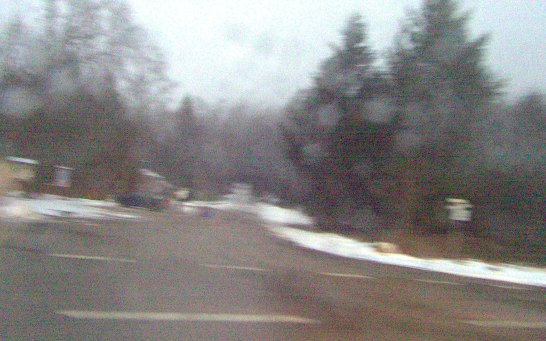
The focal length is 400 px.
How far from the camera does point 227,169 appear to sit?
191 feet

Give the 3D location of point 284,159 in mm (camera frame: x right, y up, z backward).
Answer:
(957, 859, -34709)

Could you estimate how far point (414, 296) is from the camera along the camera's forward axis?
8133 millimetres

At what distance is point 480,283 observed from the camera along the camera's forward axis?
1204 centimetres

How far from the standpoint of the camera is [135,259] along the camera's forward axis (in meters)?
8.12

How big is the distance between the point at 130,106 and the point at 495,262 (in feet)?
89.1

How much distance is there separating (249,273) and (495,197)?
1362 inches

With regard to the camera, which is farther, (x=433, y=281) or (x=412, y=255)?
(x=412, y=255)

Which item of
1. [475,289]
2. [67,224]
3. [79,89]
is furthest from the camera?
[79,89]

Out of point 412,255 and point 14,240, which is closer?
point 14,240

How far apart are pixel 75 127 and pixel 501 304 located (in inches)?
1130

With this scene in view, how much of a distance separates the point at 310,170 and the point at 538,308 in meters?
27.7

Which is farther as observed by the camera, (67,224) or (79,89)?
(79,89)

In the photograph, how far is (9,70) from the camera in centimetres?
2094

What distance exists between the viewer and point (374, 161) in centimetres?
3348

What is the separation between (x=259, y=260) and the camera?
10.3 m

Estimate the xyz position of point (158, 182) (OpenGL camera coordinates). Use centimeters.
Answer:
(-1013, -101, -3513)

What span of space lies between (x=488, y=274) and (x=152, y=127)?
2816cm

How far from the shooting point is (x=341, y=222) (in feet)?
130

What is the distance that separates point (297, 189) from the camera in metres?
34.1

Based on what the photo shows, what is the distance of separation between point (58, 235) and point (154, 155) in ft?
93.9

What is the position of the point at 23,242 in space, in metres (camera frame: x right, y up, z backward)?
(-5.42, -1.52, -8.42)

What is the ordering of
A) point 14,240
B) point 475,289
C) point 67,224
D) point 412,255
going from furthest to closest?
point 412,255, point 67,224, point 475,289, point 14,240
